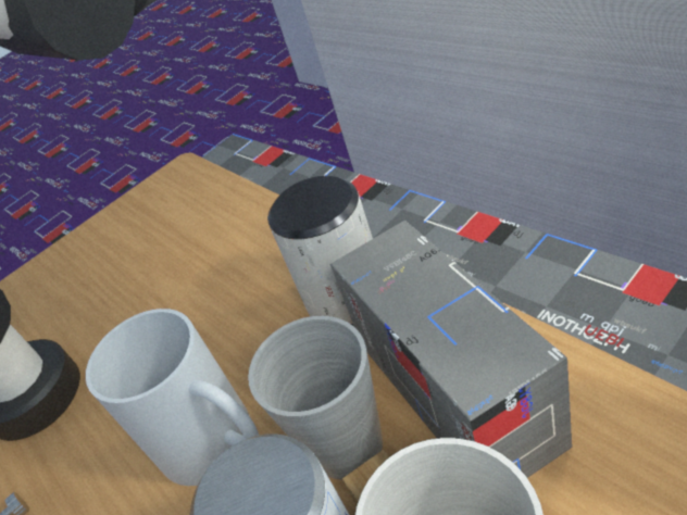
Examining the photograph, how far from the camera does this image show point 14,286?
72.0 centimetres

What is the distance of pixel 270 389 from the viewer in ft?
1.373

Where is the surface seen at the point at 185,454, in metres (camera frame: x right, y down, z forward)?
(-0.110, 0.137, 0.440)

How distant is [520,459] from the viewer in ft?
1.282

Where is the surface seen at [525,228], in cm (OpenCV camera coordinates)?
(16.0, -2.5, 57.4)

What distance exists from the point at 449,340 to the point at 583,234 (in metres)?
0.489

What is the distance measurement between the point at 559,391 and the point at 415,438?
0.119 metres

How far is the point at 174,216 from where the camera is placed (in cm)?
73.6

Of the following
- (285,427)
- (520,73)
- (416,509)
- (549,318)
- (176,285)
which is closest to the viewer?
(416,509)

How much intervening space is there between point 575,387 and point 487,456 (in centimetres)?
15.4

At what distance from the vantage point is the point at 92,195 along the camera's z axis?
2566 millimetres

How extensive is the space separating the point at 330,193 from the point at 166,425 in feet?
0.684

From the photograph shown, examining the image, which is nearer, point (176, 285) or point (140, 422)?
point (140, 422)

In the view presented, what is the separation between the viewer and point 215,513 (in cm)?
32.3

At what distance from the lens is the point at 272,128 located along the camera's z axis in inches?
100.80

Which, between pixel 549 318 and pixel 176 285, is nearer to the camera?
pixel 549 318

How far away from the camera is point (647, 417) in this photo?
0.419m

